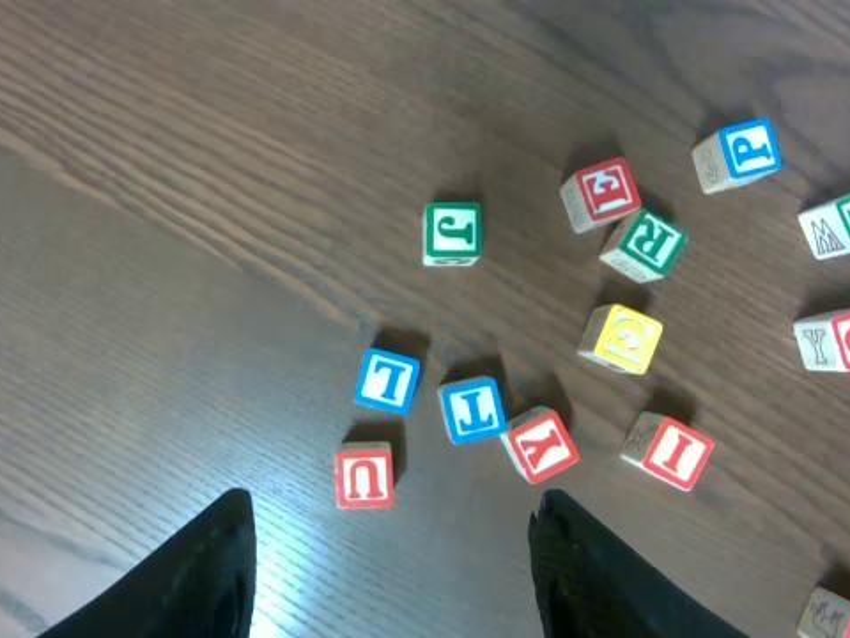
Operator: To shift a digital zoom from framing the blue block at pixel x=390, y=371 to framing the cube at pixel x=735, y=156, which horizontal direction must the view pan in the image, left or right?
Robot: right
Operator: Which way, right or left, should a helper shove the cube at pixel x=735, y=156, as seen by the camera, so the gap between it and the gripper grows?
Robot: right
Operator: A graduated filter darkens the photo progressively toward its bottom edge. Which of the blue block at pixel x=390, y=371 or the cube at pixel x=735, y=156 gets darkened more?
Robot: the blue block
